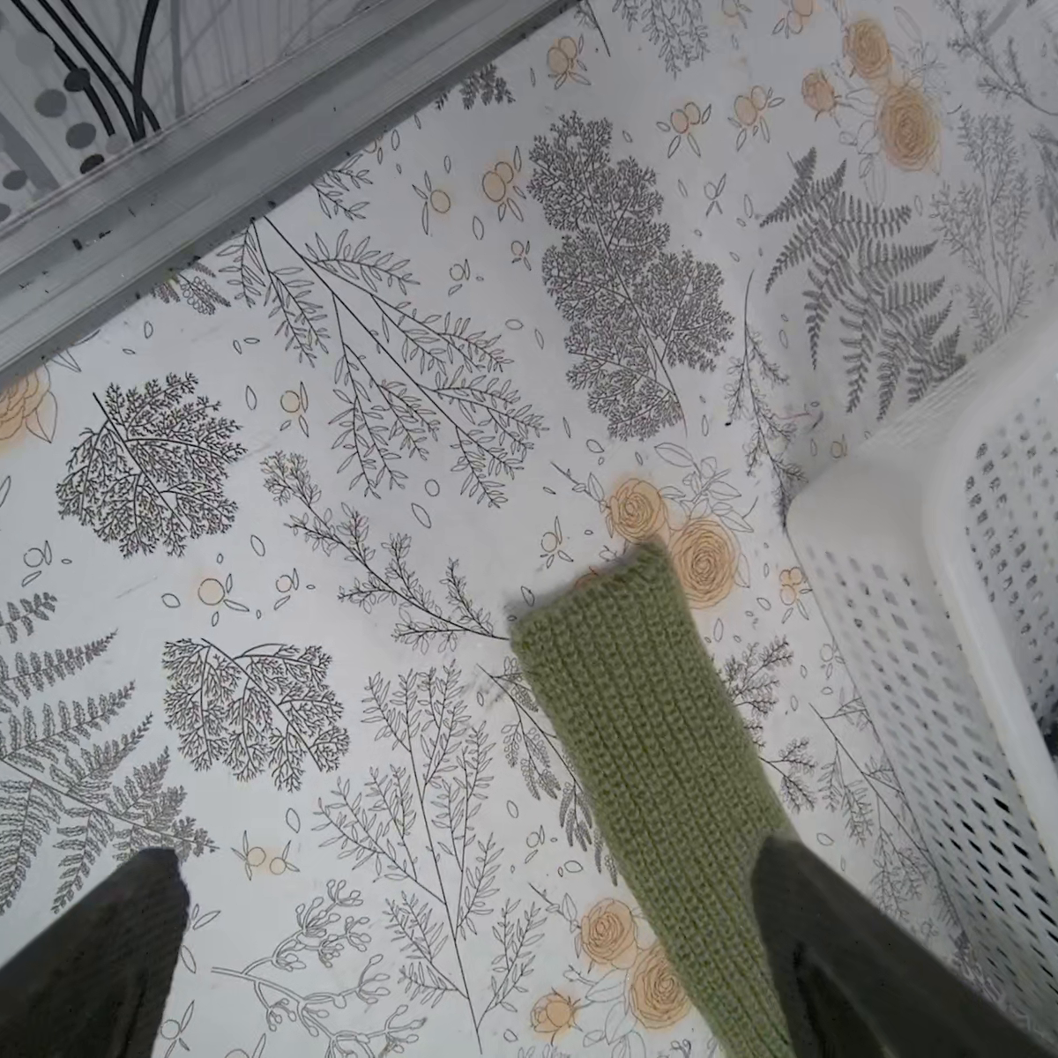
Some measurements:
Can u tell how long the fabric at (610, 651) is 8.4 inches
